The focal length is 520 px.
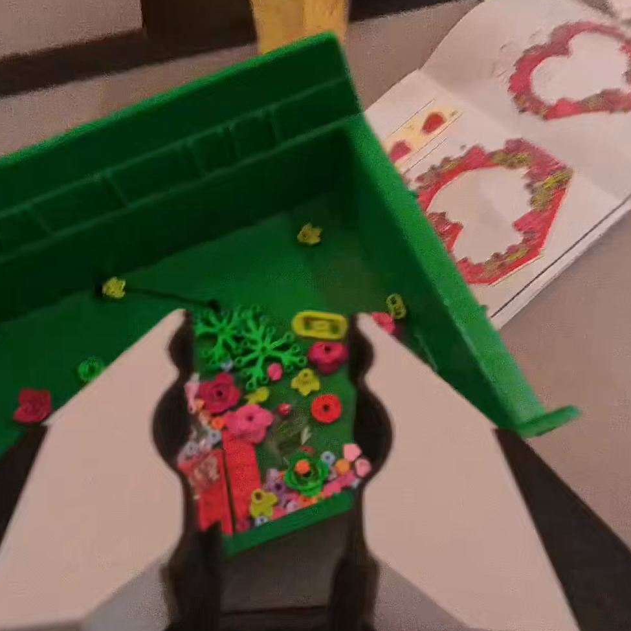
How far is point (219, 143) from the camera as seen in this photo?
0.953 ft

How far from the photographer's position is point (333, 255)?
0.332 metres

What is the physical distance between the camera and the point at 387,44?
0.417 metres

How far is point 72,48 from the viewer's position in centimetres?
44.3

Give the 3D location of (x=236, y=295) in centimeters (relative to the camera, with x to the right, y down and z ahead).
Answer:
(-5.2, -1.0, 32.3)

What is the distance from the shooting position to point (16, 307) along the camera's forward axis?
1.042 feet

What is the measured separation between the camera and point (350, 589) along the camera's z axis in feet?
0.220

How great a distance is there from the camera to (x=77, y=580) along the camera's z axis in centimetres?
6.1

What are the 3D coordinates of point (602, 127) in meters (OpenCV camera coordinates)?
(0.173, -0.112, 0.356)

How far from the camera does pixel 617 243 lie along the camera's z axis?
0.327 metres

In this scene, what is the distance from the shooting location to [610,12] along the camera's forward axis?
16.40 inches
